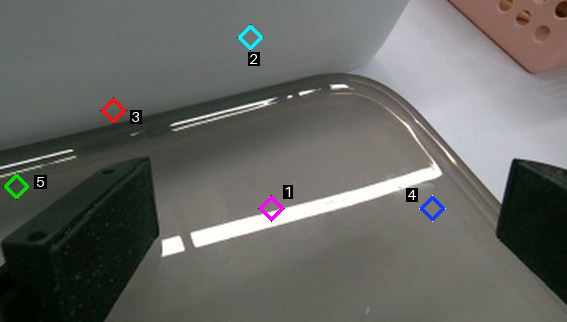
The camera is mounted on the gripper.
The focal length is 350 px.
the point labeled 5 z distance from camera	4 inches
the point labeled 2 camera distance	5 inches
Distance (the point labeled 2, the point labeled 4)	4 inches
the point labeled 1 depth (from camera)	5 inches
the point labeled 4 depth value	5 inches
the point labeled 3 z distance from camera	5 inches
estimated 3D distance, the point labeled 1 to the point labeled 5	3 inches
